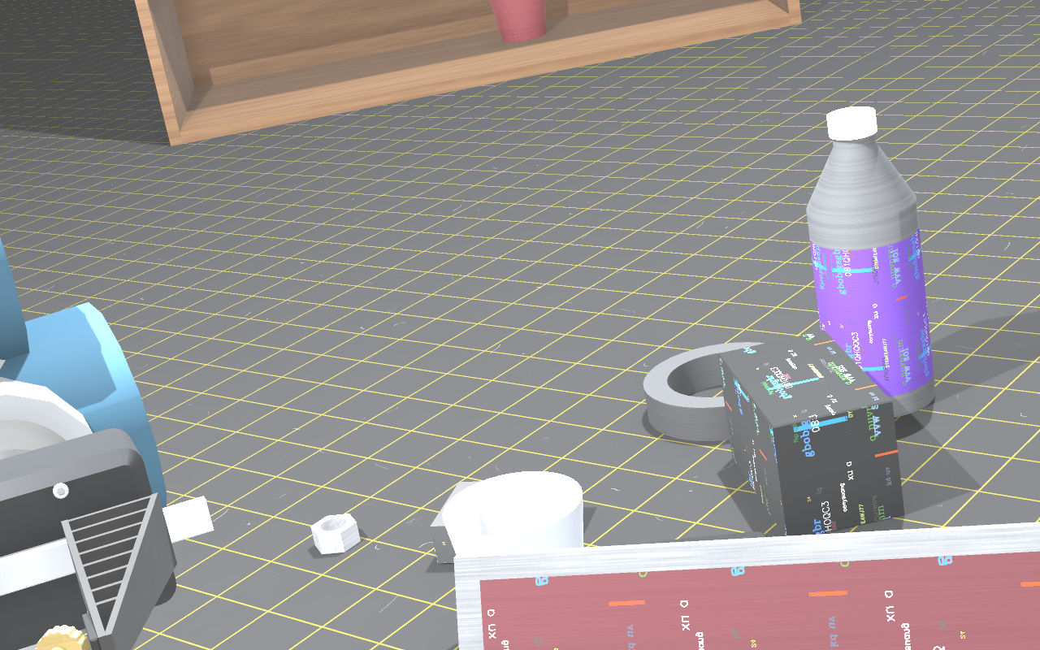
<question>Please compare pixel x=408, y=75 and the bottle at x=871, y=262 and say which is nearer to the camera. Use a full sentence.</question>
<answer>Of pixel x=408, y=75 and the bottle at x=871, y=262, the one in front from the camera's view is the bottle at x=871, y=262.</answer>
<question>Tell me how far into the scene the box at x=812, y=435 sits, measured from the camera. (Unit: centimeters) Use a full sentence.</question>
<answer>The camera sees the box at x=812, y=435 at a depth of 98.3 cm.</answer>
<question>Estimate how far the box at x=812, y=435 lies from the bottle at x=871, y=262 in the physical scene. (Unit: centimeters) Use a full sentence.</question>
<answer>Going straight from the bottle at x=871, y=262 to the box at x=812, y=435 covers 16.0 cm.</answer>
